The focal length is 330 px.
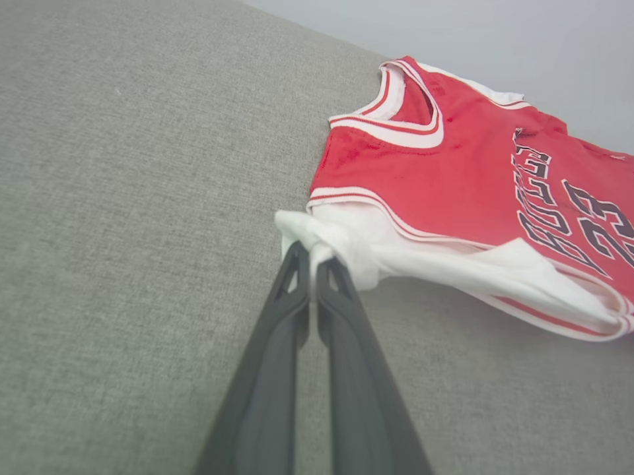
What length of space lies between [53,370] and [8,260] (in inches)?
2.03

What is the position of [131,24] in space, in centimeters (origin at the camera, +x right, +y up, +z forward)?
(-14.9, 17.2, 25.0)

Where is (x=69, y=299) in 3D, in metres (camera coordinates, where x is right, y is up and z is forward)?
(-0.098, -0.025, 0.129)

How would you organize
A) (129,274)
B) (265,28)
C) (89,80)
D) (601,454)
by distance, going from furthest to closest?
1. (265,28)
2. (89,80)
3. (601,454)
4. (129,274)

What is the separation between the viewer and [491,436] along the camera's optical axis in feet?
0.500

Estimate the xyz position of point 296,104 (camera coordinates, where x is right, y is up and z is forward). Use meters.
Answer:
(-0.016, 0.102, 0.242)

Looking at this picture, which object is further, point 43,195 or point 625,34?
point 625,34

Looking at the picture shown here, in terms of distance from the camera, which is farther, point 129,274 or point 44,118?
point 44,118

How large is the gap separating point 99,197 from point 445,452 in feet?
0.652

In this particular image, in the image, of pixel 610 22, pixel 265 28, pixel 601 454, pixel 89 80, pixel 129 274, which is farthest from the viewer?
pixel 610 22

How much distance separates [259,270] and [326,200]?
0.059 meters

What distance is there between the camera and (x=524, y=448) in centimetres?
15.4

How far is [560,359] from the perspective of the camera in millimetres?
186

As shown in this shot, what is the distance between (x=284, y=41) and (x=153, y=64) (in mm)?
142

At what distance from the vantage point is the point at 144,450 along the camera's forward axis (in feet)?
0.367

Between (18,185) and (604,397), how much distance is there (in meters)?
0.332

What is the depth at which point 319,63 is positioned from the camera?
0.301 metres

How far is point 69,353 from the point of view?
120 mm

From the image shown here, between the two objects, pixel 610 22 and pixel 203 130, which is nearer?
pixel 203 130

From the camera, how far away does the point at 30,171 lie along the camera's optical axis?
15.3cm

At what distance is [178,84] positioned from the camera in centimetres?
21.7

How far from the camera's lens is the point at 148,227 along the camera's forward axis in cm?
15.3

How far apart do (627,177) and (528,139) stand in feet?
0.490
